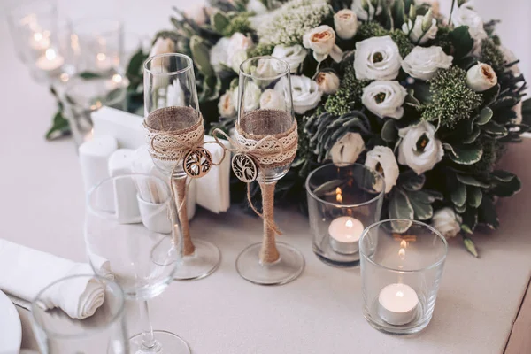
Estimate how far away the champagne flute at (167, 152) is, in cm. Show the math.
Endpoints: (161, 54), (201, 279)
Physical size ≈ 34.2 cm
Size in pixels = √((201 − 161)² + (279 − 54)²) = 229 px
Focal length ≈ 590 px
Distance = focal length × physical size / size in pixels = 590 × 34.2 / 229 = 88.1 cm
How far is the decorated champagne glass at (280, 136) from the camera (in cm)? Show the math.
Endpoints: (267, 56), (270, 284)
Physical size ≈ 33.3 cm
Size in pixels = √((270 − 267)² + (284 − 56)²) = 228 px
Distance = focal length × physical size / size in pixels = 590 × 33.3 / 228 = 86.2 cm
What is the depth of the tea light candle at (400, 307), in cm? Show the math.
Endpoints: (398, 283), (398, 325)
Physical size ≈ 6.2 cm
Size in pixels = 325 − 283 = 42 px
Distance = focal length × physical size / size in pixels = 590 × 6.2 / 42 = 87.1 cm
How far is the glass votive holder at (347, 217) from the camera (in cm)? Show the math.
Endpoints: (344, 164), (344, 264)
Physical size ≈ 17.2 cm
Size in pixels = 264 − 164 = 100 px
Distance = focal length × physical size / size in pixels = 590 × 17.2 / 100 = 101.5 cm
